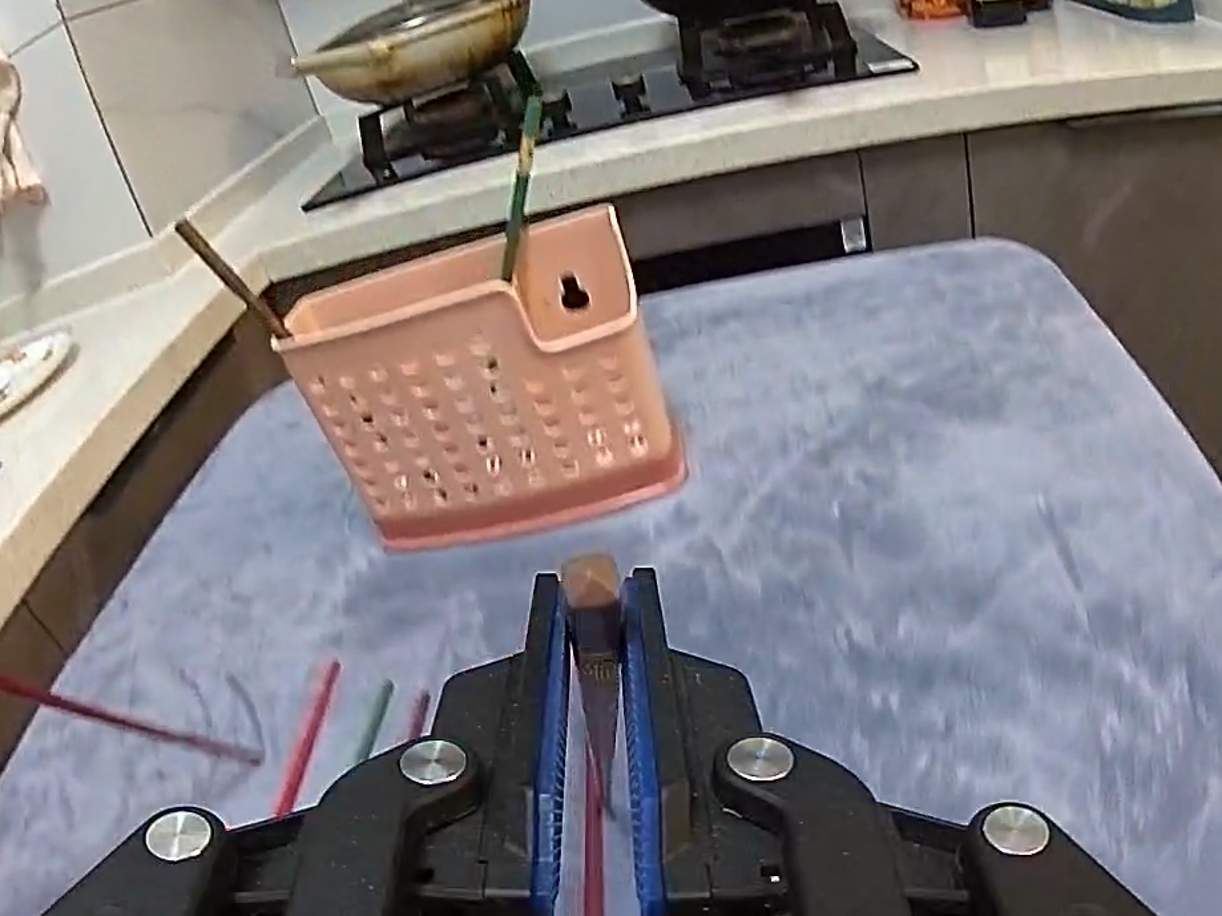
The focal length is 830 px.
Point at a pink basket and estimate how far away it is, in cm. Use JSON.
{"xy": [478, 407], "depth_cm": 41.6}
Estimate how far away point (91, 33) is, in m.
0.794
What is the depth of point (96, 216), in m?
0.886
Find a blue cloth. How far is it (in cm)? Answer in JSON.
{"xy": [974, 569], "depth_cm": 33.7}
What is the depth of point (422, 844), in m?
0.066
